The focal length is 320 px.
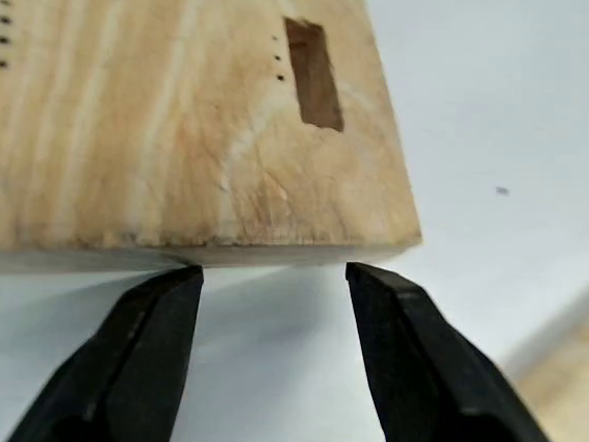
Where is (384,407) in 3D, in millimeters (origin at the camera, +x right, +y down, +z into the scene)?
(21, 44, 73)

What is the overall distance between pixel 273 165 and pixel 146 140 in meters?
0.031

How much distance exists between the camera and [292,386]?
96 millimetres

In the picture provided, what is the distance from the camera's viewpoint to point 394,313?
67 mm

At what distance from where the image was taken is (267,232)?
0.080 meters

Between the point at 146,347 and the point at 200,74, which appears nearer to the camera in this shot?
the point at 146,347

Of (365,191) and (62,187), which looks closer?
(62,187)

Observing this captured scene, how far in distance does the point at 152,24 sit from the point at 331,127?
56mm

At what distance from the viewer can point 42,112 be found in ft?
0.220

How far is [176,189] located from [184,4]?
0.172ft

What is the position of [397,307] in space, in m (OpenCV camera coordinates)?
(0.022, 0.019, 0.068)

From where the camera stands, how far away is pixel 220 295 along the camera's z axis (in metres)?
0.101

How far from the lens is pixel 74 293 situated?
0.088m

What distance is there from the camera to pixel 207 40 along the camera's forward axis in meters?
0.088

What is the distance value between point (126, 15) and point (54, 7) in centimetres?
1.5

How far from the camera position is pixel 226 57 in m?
0.090

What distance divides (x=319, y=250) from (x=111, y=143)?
2.35 inches

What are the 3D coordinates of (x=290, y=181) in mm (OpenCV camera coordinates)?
(-1, -11, 86)

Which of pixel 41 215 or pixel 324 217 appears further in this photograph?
pixel 324 217

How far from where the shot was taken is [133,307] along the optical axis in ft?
0.213
